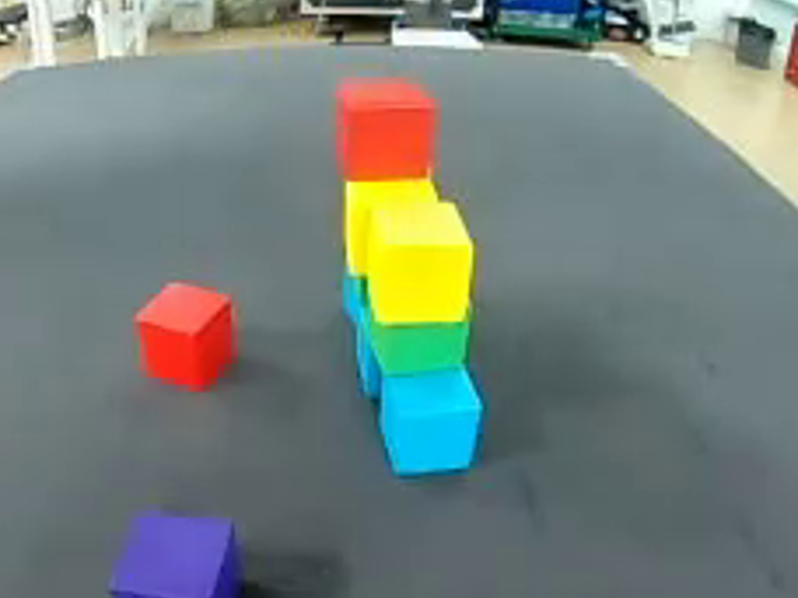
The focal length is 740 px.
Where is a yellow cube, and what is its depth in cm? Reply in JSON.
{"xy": [421, 246], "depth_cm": 22.6}
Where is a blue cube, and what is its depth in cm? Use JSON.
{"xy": [435, 407], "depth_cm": 25.6}
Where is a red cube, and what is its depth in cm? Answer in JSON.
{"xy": [187, 326], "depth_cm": 29.0}
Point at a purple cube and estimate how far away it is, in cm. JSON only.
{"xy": [180, 561], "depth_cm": 20.4}
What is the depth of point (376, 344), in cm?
27.1
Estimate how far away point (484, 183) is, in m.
0.467
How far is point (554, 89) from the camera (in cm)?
63.7
